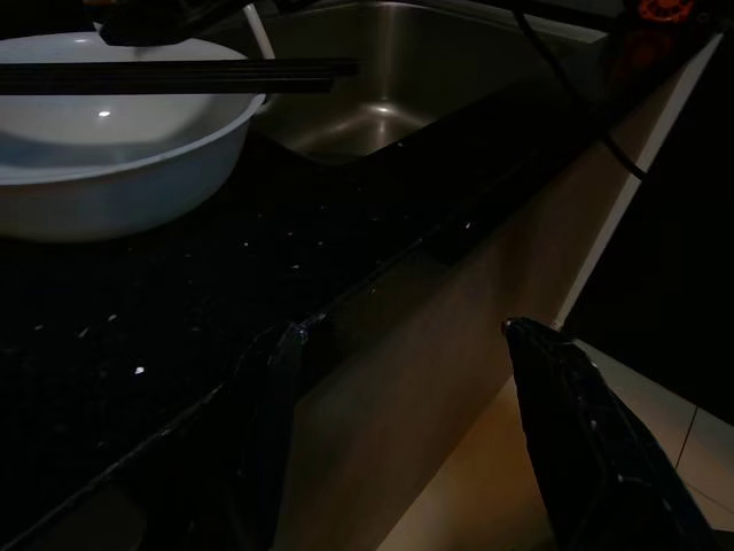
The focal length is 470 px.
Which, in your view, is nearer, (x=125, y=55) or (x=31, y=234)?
(x=31, y=234)

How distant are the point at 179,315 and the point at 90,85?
0.118 metres

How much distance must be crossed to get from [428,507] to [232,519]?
0.888 m

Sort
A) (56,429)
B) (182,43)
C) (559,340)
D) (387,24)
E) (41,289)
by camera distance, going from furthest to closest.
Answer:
(387,24), (182,43), (41,289), (56,429), (559,340)

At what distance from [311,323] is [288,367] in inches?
2.67

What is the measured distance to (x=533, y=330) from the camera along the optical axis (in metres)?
0.096

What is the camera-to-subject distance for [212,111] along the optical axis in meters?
0.252

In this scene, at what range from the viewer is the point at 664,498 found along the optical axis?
60 mm

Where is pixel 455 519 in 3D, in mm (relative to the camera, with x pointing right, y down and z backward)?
(158, 461, -837)

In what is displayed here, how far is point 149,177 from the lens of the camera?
176mm

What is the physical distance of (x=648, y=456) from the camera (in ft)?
0.218

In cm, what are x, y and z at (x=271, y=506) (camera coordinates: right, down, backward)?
(-1.8, 4.2, -8.0)

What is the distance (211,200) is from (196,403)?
0.109 meters

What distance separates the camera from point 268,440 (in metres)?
0.079

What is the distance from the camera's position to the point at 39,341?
14.3 cm

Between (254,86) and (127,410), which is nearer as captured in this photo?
(127,410)

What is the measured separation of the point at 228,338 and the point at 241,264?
3.7 cm

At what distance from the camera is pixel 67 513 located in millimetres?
107

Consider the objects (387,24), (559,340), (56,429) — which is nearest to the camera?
(559,340)

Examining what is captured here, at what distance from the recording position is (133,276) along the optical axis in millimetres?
169

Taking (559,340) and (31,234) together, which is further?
(31,234)

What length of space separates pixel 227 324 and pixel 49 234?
86 mm

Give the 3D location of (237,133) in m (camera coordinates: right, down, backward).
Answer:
(-0.060, -0.062, -0.204)
